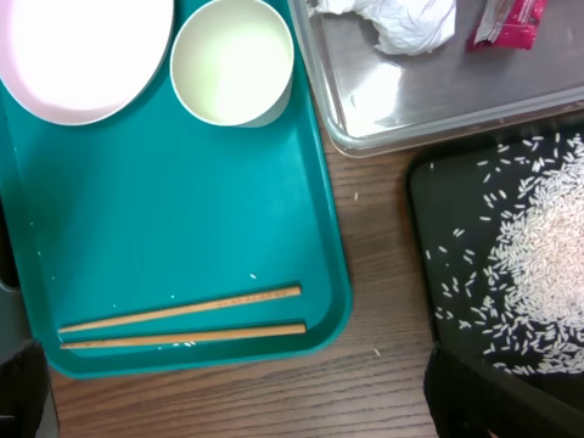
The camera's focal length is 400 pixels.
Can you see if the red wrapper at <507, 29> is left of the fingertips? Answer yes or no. No
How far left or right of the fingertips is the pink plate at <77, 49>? 14.5 cm left
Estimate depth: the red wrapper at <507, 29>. ~22.9 cm
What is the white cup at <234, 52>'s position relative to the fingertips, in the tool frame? 0.2 cm left; 6.2 cm up; 18.9 cm forward
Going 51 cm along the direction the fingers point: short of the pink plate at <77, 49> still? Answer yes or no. No
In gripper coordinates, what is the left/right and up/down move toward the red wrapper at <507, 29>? 15.8 cm right; 7.6 cm up
